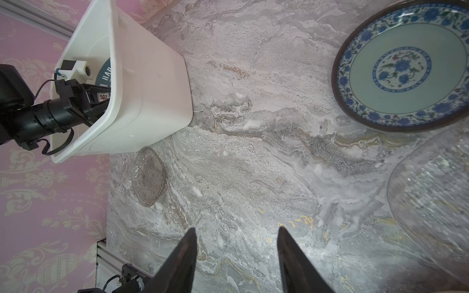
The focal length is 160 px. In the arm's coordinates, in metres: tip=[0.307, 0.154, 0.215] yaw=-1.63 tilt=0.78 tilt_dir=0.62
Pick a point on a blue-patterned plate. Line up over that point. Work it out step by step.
Blue-patterned plate: pixel (400, 66)
Where the gripper would land: (300, 188)
Offset right in the picture ≈ 0.130 m
Offset up in the picture ≈ 0.153 m
Picture right, in the arm's axes = (cos(yaw), sin(yaw)) = (cos(-1.63), sin(-1.63)) = (-0.059, -0.998)
Picture up, in the arm's axes = (-sin(yaw), cos(yaw)) = (0.998, -0.059)
Move = offset right × picture right + offset up × picture up = 0.130 × (-0.059, -0.998) + 0.153 × (0.998, -0.059) = (0.145, -0.139) m
New position = tip + move = (0.307, 0.154) + (0.145, -0.139) = (0.452, 0.015) m
Distance to move = √(0.145² + (-0.139)²) = 0.201 m
Lined up before moving (within 0.02 m)? 0.201 ≥ 0.02, so no
